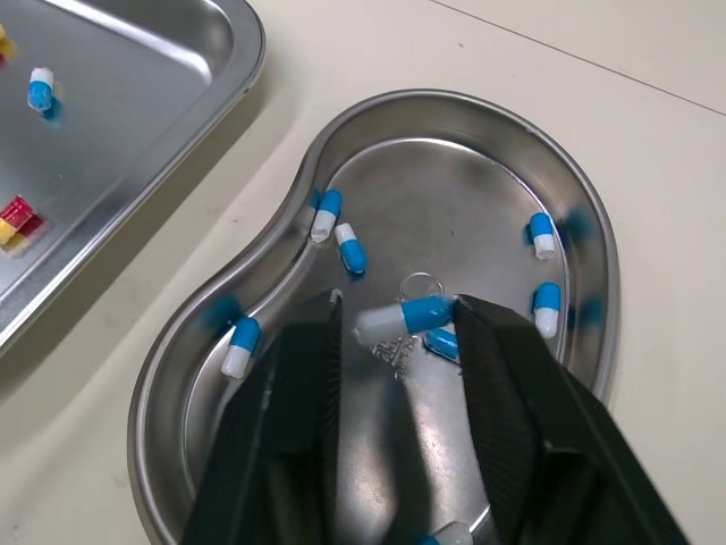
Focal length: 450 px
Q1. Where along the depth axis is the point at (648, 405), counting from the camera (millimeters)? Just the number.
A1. 145

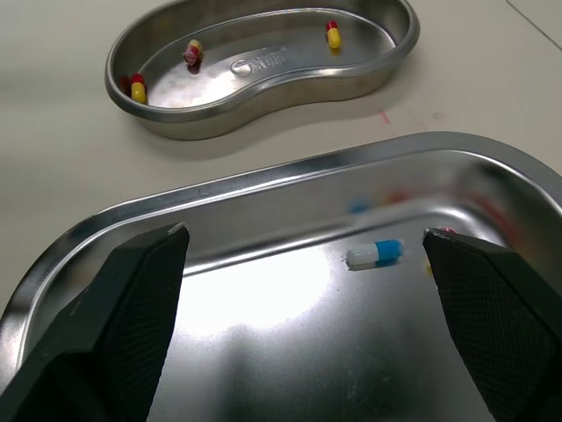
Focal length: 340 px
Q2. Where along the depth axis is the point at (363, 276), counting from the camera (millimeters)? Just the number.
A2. 145

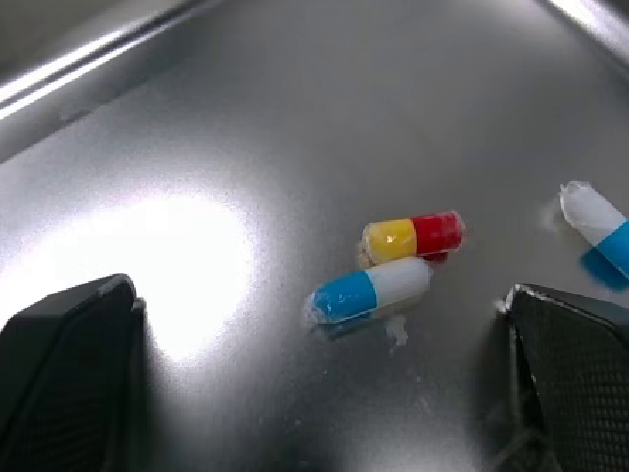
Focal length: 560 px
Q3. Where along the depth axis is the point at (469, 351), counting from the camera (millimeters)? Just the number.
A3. 106

